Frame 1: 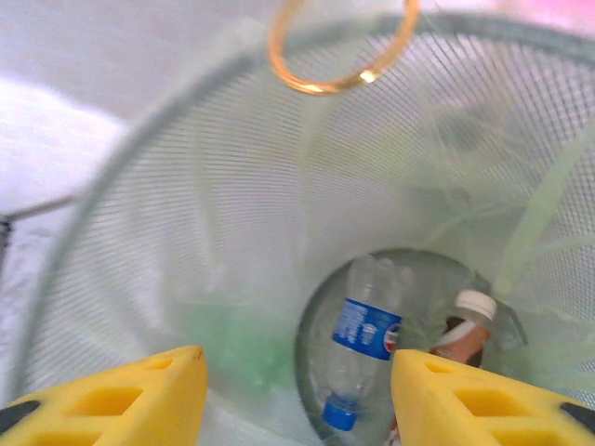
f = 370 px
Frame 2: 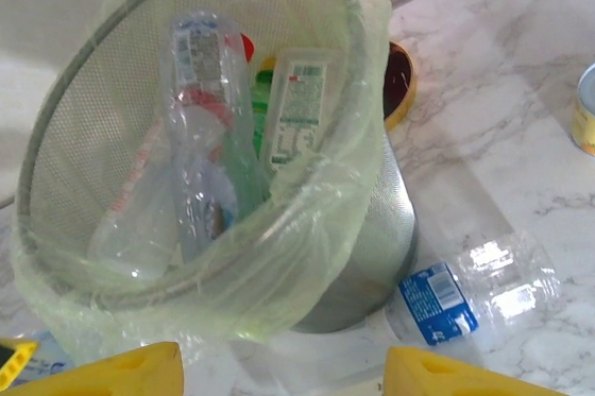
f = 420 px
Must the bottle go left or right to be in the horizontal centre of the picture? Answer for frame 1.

left

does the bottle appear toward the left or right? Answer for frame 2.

right

